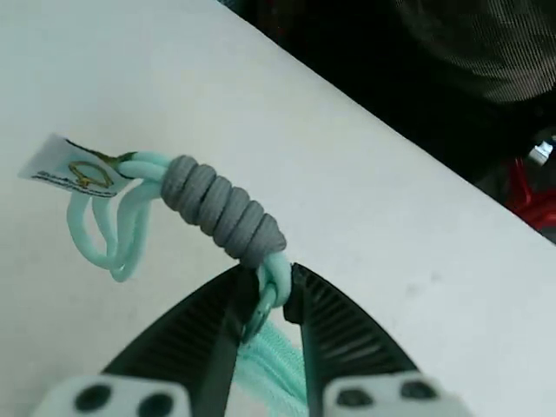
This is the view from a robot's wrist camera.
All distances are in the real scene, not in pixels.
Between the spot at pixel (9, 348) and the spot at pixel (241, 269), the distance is 11.4 inches.
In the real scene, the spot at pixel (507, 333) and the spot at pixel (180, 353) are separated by 16.3 inches, point to point.
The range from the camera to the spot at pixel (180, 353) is 3.4 inches.
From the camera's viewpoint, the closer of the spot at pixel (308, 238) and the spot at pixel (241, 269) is the spot at pixel (241, 269).
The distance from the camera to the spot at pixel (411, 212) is 16.9 inches.
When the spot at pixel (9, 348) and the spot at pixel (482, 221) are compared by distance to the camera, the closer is the spot at pixel (9, 348).
